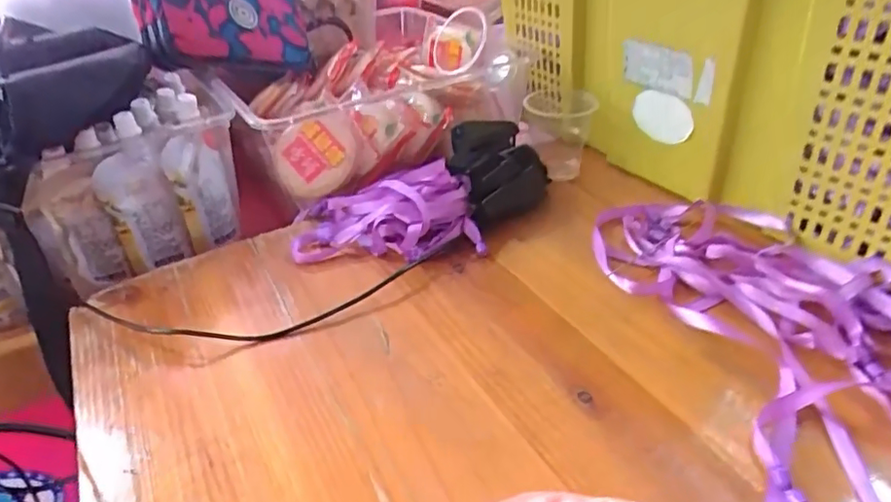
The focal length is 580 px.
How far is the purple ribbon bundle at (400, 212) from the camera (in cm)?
49.2
